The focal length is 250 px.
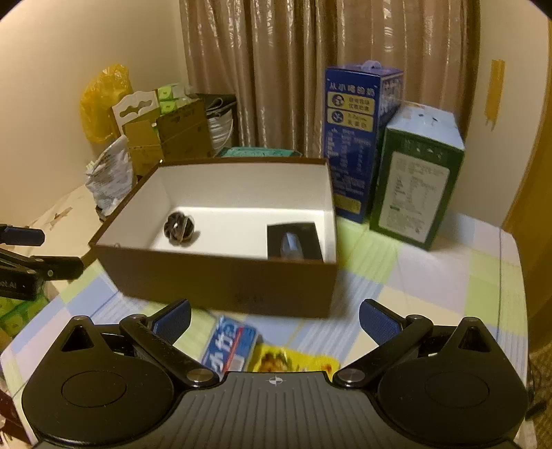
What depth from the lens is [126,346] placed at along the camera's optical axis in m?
0.077

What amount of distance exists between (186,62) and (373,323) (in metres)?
1.983

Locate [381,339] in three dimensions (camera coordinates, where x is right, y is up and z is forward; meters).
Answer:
(0.047, -0.045, 0.103)

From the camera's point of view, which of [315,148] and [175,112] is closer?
[175,112]

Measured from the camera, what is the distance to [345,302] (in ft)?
1.142

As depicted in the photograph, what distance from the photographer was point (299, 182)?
1.509 ft

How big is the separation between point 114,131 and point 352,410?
1505 millimetres

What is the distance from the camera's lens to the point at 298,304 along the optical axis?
310 mm

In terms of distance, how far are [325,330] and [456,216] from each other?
40.5 centimetres

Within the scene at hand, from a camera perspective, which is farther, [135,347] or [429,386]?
[135,347]

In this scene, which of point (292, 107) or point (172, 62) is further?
point (172, 62)

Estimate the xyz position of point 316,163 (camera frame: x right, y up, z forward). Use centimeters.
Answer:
(7.0, 13.0, 42.9)

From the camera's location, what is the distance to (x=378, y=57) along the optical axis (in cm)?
96.3

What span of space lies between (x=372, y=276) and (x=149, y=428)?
383mm

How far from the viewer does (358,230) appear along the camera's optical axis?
456 millimetres

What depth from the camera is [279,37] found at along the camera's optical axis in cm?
110.5

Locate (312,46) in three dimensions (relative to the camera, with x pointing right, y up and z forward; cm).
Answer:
(18.4, 96.9, 103.1)

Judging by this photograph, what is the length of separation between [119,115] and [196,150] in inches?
19.85

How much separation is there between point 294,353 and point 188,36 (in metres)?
1.942

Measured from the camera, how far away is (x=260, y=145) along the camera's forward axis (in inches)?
62.77

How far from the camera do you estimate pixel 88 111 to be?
1.038 metres

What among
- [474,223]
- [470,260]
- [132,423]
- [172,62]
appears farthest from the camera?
[172,62]

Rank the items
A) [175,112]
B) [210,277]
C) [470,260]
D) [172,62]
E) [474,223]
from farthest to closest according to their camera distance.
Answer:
1. [172,62]
2. [175,112]
3. [474,223]
4. [470,260]
5. [210,277]
